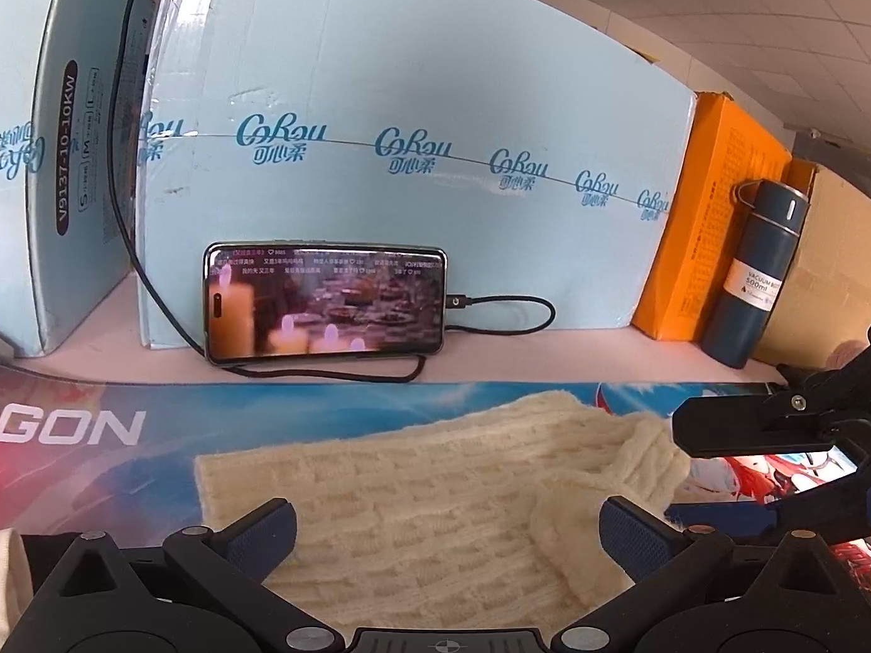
more distant: the orange box or the printed desk mat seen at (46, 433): the orange box
Distance (the orange box seen at (718, 218), the phone seen at (326, 300)): 0.418 meters
the phone span across: 0.071 meters
lens-to-phone distance: 0.279 meters
